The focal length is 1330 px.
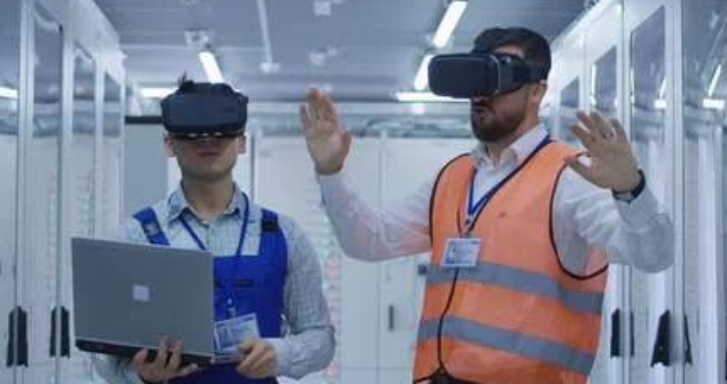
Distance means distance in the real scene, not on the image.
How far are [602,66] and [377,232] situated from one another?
254 centimetres

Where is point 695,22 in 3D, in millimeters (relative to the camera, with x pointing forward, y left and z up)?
(3979, -999, 508)

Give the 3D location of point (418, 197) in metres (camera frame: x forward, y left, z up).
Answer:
(3.33, -0.14, -0.01)

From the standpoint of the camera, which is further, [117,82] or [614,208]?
[117,82]

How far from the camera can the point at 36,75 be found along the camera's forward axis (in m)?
4.58

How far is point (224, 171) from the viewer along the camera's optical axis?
295cm

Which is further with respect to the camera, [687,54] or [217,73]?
[217,73]

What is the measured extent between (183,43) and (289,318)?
7.67m

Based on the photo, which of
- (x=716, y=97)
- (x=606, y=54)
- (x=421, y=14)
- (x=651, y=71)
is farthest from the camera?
(x=421, y=14)

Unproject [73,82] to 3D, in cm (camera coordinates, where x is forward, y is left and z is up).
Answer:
(530, 115, 44)

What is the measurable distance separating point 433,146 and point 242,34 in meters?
1.67

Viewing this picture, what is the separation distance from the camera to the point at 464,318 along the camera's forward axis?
2969mm

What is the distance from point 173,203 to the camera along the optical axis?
2993mm

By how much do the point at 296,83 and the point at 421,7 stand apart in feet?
12.6

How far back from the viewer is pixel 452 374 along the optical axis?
2953mm

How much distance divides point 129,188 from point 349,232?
18.2ft

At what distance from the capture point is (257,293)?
2926 millimetres

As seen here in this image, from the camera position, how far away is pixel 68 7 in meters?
5.20

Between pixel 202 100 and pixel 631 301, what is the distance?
2581mm

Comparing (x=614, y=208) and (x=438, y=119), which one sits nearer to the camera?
(x=614, y=208)

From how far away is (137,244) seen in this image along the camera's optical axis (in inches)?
109

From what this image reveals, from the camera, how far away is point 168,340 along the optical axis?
2754 mm

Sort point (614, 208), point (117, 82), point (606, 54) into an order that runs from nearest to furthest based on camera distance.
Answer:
point (614, 208) < point (606, 54) < point (117, 82)
